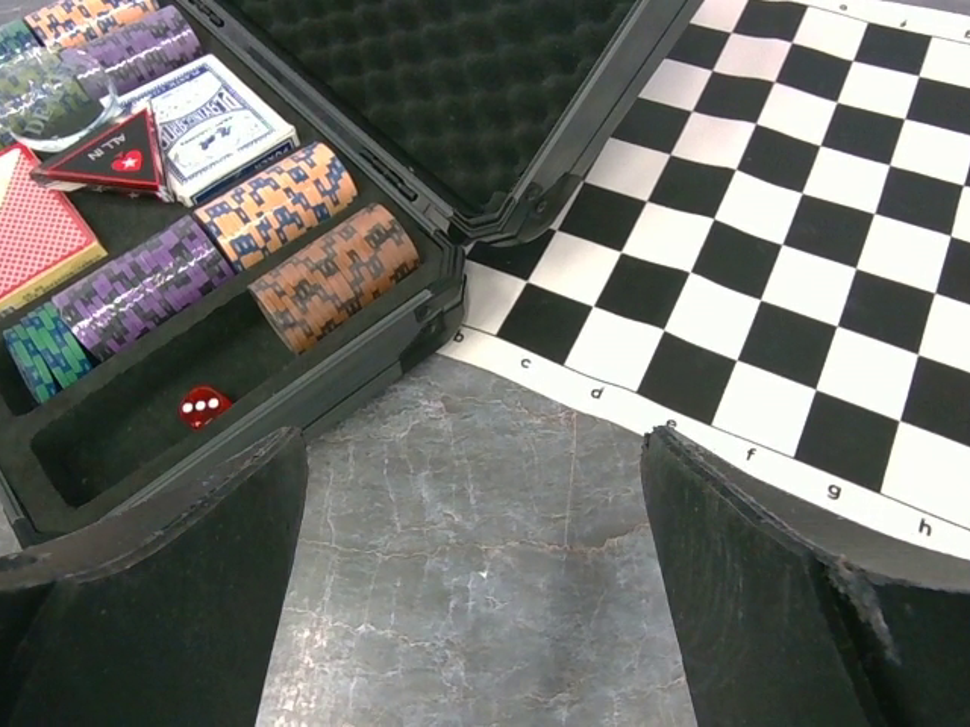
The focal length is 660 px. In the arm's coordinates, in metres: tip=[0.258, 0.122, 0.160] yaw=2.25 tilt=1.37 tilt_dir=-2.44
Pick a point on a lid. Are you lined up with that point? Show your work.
Lid: at (458, 79)
Going straight down, the gripper lands at: (514, 566)
Offset right in the picture ≈ -0.017 m
Offset up in the picture ≈ 0.216 m
Picture right, in the arm's axes = (cos(yaw), sin(yaw)) = (cos(2.25), sin(2.25)) = (-0.628, 0.778)
Picture up, in the arm's axes = (-sin(yaw), cos(yaw)) = (-0.778, -0.628)
Move = offset right · picture right + offset up · picture up = -0.017 · (-0.628, 0.778) + 0.216 · (-0.778, -0.628) = (-0.157, -0.149) m
New position = tip + move = (0.258, 0.122) + (-0.157, -0.149) = (0.101, -0.027) m
Distance to move = √((-0.157)² + (-0.149)²) = 0.216 m
Lined up (within 0.02 m)? 0.216 ≥ 0.02, so no
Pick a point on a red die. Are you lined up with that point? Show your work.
Red die: at (203, 405)
Going straight down, the gripper lands at: (514, 566)
Offset right in the picture ≈ -0.123 m
Offset up in the picture ≈ 0.055 m
Picture right, in the arm's axes = (cos(yaw), sin(yaw)) = (cos(2.25), sin(2.25)) = (-0.628, 0.778)
Picture up, in the arm's axes = (-sin(yaw), cos(yaw)) = (-0.778, -0.628)
Move = offset right · picture right + offset up · picture up = -0.123 · (-0.628, 0.778) + 0.055 · (-0.778, -0.628) = (0.034, -0.130) m
New position = tip + move = (0.258, 0.122) + (0.034, -0.130) = (0.292, -0.008) m
Distance to move = √(0.034² + (-0.130)²) = 0.134 m
Lined up (within 0.02 m)? 0.134 ≥ 0.02, so no
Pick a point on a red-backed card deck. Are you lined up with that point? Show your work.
Red-backed card deck: at (3, 238)
Going straight down, the gripper lands at: (514, 566)
Offset right in the picture ≈ -0.227 m
Offset up in the picture ≈ 0.136 m
Picture right, in the arm's axes = (cos(yaw), sin(yaw)) = (cos(2.25), sin(2.25)) = (-0.628, 0.778)
Picture up, in the arm's axes = (-sin(yaw), cos(yaw)) = (-0.778, -0.628)
Move = offset right · picture right + offset up · picture up = -0.227 · (-0.628, 0.778) + 0.136 · (-0.778, -0.628) = (0.037, -0.262) m
New position = tip + move = (0.258, 0.122) + (0.037, -0.262) = (0.295, -0.140) m
Distance to move = √(0.037² + (-0.262)²) = 0.265 m
Lined up (within 0.02 m)? 0.265 ≥ 0.02, so no
